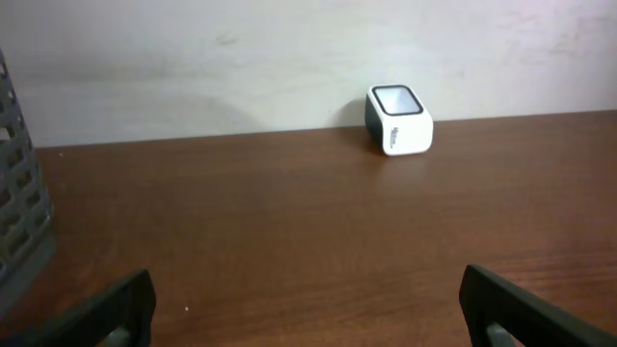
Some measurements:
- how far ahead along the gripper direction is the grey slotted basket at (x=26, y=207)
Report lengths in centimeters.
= 18.1
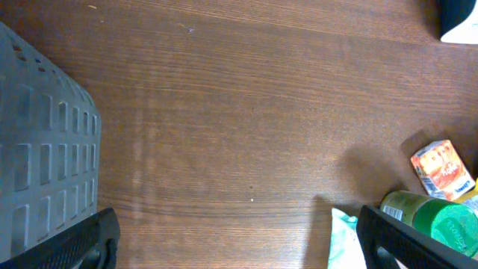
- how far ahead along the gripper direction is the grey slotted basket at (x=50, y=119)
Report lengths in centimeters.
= 9.6
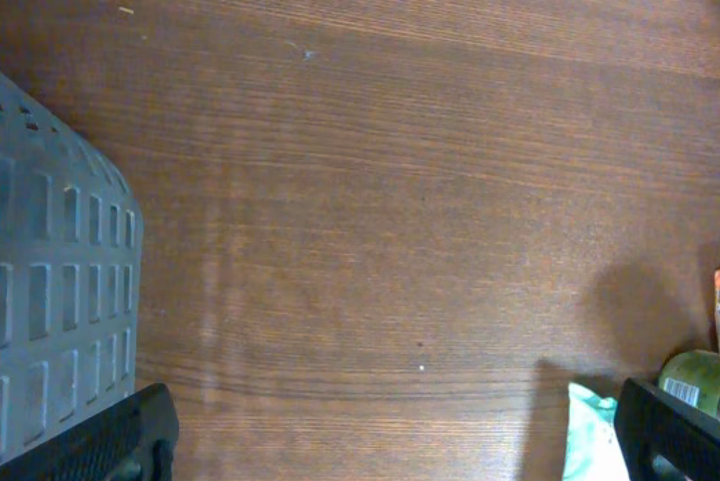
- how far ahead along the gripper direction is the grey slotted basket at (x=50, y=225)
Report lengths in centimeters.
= 9.6
